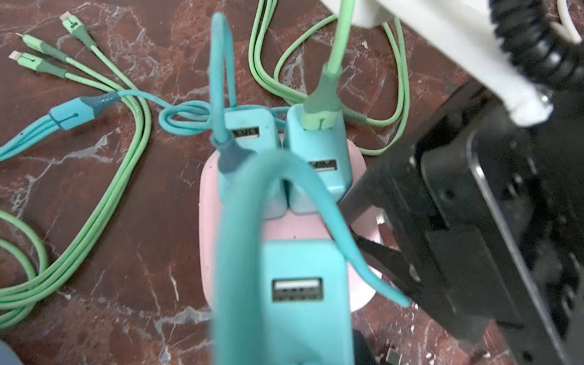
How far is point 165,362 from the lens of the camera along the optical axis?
0.180 m

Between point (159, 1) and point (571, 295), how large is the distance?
0.291m

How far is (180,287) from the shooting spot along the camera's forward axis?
190 mm

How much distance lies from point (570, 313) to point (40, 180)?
27.0 cm

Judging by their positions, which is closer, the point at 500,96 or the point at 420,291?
the point at 500,96

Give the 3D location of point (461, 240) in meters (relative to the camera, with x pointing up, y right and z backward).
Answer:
(-0.014, 0.043, -0.077)

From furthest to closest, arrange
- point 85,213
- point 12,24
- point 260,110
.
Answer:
point 12,24, point 85,213, point 260,110

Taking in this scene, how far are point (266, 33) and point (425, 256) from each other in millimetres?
201

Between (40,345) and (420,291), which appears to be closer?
(420,291)

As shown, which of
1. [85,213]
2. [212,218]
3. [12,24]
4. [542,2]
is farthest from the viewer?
[12,24]

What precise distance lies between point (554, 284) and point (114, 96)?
0.789ft

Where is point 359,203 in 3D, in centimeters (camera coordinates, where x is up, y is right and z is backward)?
(-0.8, 2.6, -11.9)

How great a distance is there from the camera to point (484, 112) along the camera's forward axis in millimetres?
76

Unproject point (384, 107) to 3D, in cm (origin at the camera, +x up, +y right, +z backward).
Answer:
(5.2, 6.8, -22.2)

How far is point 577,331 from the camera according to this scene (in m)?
0.077

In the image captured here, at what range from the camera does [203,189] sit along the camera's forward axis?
177 millimetres

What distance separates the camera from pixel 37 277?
18.1 cm

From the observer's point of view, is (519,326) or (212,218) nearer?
(519,326)

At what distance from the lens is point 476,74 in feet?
0.260

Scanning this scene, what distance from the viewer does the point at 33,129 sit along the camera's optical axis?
7.97 inches

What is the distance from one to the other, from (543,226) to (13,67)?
1.041 feet

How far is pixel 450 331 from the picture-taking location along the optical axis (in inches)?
4.14
